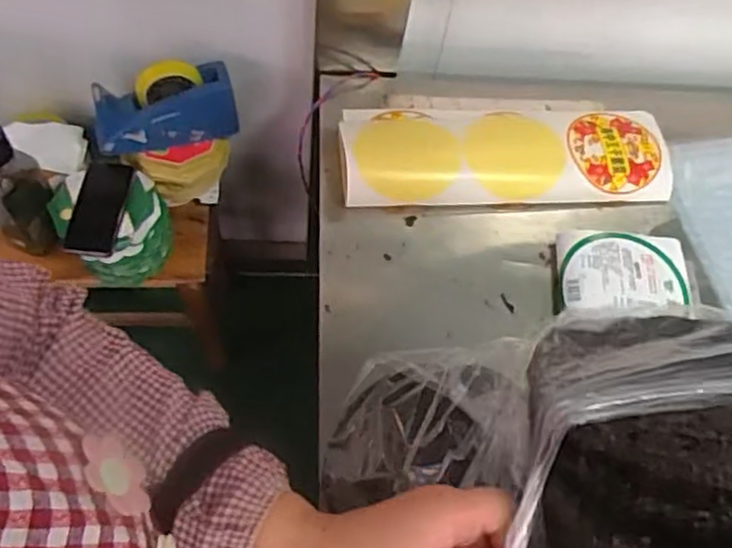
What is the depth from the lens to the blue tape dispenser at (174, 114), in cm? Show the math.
Opposite edges: (93, 126), (235, 101)
Real span parallel to the image plane ≈ 22.0 cm
Span in pixels = sqrt((235 - 93)^2 + (126 - 101)^2) = 144 px
Focal length ≈ 700 px
Distance = focal length * real span / span in pixels = 700 * 22.0 / 144 = 106.9 cm
